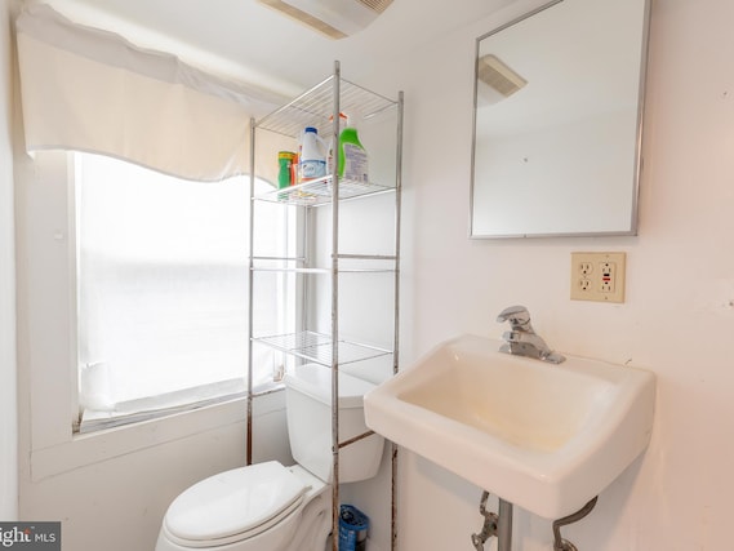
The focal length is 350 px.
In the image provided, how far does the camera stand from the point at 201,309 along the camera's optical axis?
1513mm

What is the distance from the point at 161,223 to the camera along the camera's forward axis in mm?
1417

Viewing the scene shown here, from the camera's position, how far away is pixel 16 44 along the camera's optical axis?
1087mm

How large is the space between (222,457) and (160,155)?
1246 mm

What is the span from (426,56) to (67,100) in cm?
117

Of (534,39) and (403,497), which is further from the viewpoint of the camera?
(403,497)

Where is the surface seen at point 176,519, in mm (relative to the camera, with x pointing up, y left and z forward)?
(-720, 560, 1055)

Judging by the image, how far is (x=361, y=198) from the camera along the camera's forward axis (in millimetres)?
1470

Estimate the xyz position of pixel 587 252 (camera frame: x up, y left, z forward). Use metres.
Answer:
(0.06, -0.56, 0.85)

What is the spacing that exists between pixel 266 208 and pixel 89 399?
1.00 metres

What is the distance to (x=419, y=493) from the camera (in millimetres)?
1242

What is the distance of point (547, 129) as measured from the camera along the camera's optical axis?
897 mm

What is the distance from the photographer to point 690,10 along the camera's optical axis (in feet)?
2.29

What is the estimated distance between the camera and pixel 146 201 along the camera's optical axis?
1.38 metres

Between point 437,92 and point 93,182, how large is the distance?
125cm

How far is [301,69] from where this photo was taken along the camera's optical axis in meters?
1.48

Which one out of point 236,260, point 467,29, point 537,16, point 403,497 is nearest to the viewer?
point 537,16

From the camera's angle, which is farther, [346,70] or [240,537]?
[346,70]

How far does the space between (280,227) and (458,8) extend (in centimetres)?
115

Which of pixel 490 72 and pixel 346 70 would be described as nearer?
pixel 490 72

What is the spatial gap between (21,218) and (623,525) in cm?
188

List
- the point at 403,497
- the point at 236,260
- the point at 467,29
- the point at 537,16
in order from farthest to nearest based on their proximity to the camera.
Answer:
the point at 236,260, the point at 403,497, the point at 467,29, the point at 537,16

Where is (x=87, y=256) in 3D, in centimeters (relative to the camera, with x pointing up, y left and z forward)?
(7, 98, 127)
